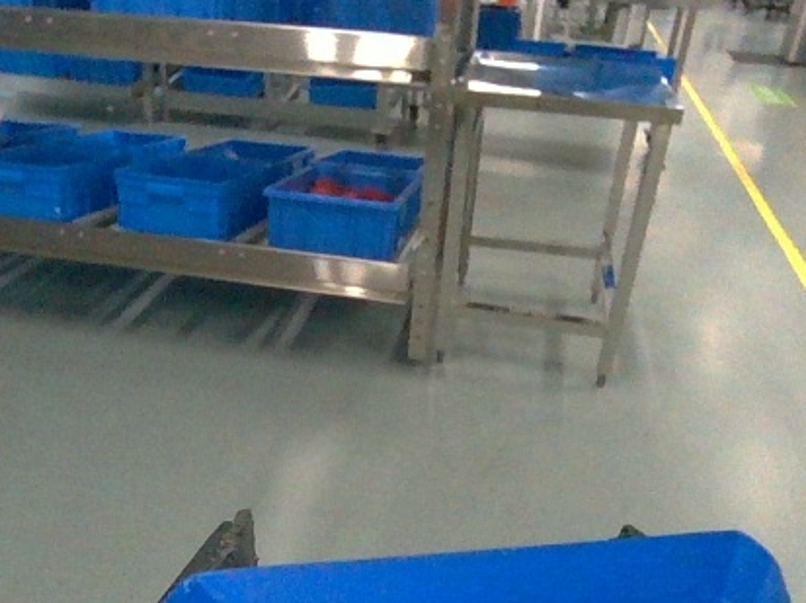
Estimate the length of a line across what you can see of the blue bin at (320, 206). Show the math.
Actual size ≈ 38.8 cm
Endpoints: (270, 201), (414, 217)
Size in the image = √((414 - 270)² + (217 - 201)²) = 145 px
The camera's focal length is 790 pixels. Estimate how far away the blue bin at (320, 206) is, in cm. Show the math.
Depth = focal length · actual size / size in the image = 790 · 38.8 / 145 = 211.4 cm
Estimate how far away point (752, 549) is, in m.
0.071
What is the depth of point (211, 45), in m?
1.822
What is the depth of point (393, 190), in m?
2.396
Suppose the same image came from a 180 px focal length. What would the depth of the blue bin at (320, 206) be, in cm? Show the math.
Depth = focal length · actual size / size in the image = 180 · 38.8 / 145 = 48.2 cm
